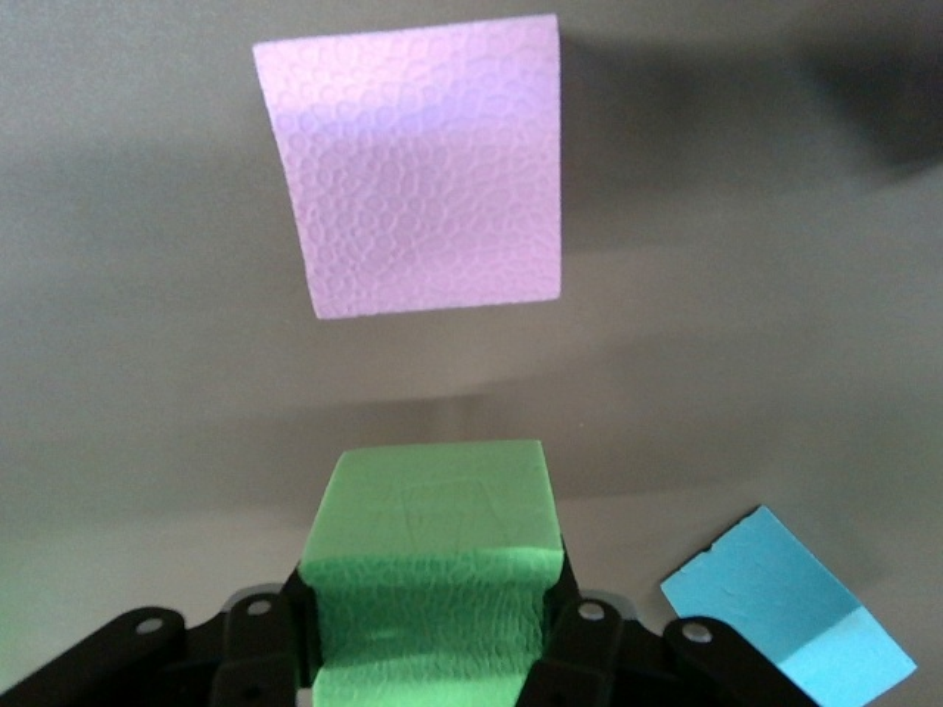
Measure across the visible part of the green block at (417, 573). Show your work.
Actual size: about 5.7 cm
Edge pixels: (301, 573), (559, 573)
Apparent size = 559 - 301 = 258 px
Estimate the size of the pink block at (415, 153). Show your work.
Actual size: about 5.6 cm
Edge pixels: (404, 30), (430, 309)
Apparent size = sqrt((430 - 404)^2 + (309 - 30)^2) = 280 px
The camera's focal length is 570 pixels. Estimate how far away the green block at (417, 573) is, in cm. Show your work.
Depth = focal length * actual size / apparent size = 570 * 5.7 / 258 = 12.6 cm
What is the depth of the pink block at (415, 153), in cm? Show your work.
Depth = focal length * actual size / apparent size = 570 * 5.6 / 280 = 11.4 cm
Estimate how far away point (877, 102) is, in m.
0.17
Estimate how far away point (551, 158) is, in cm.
11.6
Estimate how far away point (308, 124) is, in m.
0.11
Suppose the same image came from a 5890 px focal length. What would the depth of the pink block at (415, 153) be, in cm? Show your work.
Depth = focal length * actual size / apparent size = 5890 * 5.6 / 280 = 117.8 cm
